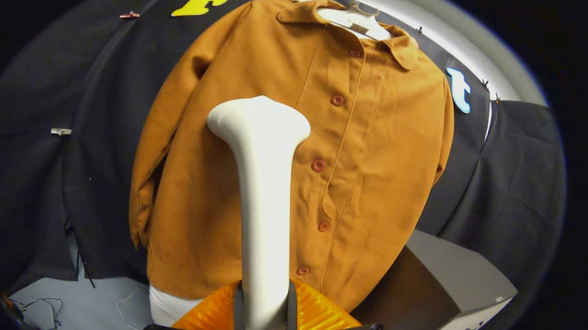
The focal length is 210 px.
The camera's distance to pixel 127,227 is greater than its distance to pixel 264,65 by 36.6 centimeters.
The depth of pixel 406,133 minus the depth of the white garment steamer located at 263,200 comes out to 13.6 centimeters.
Between pixel 139,198 and pixel 246,137, the one that comes first in depth is pixel 246,137.
A straight line from pixel 246,137 to the brown button-up jacket located at 364,148 would be 16.5 centimeters long.
